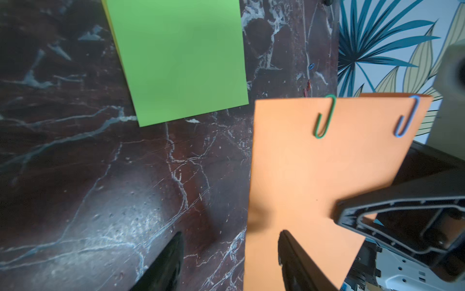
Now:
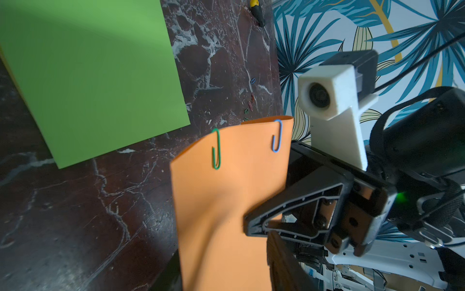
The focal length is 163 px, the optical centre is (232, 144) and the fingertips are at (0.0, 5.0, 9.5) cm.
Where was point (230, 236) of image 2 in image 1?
[315, 217]
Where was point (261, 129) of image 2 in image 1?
[388, 105]
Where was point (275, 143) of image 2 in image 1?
[401, 125]
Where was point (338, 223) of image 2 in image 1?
[462, 247]
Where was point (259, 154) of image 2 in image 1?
[375, 135]
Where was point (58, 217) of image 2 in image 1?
[135, 172]
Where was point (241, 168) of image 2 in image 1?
[346, 148]
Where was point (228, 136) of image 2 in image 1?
[342, 107]
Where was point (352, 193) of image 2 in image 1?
out of view
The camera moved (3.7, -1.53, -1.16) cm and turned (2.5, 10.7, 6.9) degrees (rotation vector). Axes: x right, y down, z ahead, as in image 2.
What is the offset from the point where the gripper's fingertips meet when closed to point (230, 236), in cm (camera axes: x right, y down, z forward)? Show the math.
In image 1: (315, 217)
Lens distortion: small
Without the rotation = (315, 217) rotated by (-2.5, -10.7, -6.9) degrees = (289, 211)
Parallax in x = 289 - 230 = 59 px
Pixels from centre = 289 - 232 = 57 px
Depth = (focal length * move right - pixels from centre * move ahead) / parallax = (163 * 3.7 - 57 * (-1.16)) / 59 = (603.1 - (-66.12)) / 59 = 669.22 / 59 = 11.3 cm
Right of the camera ≈ -0.1 cm
Down from the camera ≈ 6.0 cm
Offset = (right, down, depth) - fingertips = (-0.1, 6.0, 11.3) - (0.0, 5.0, 9.5) = (-0.1, 1.0, 1.8) cm
Would closing now pinch that exact spot? maybe
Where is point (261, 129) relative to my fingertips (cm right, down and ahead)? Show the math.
In image 1: (388, 105)
Lens distortion: small
Without the rotation = (388, 105) rotated by (-2.5, -10.7, -6.9) degrees = (333, 103)
Parallax in x = 333 - 261 = 72 px
Pixels from centre = 333 - 232 = 101 px
Depth = (focal length * move right - pixels from centre * move ahead) / parallax = (163 * 3.7 - 101 * (-1.16)) / 72 = (603.1 - (-117.16)) / 72 = 720.26 / 72 = 10.0 cm
Right of the camera = (x - centre x) * depth / focal length = (261 - 232) * 10.0 / 163 = 1.8 cm
Down from the camera = (y - centre y) * depth / focal length = (129 - 144) * 10.0 / 163 = -0.9 cm
Offset = (right, down, depth) - fingertips = (1.8, -0.9, 10.0) - (0.0, 5.0, 9.5) = (1.8, -5.9, 0.5) cm
Would closing now pinch that exact spot? no
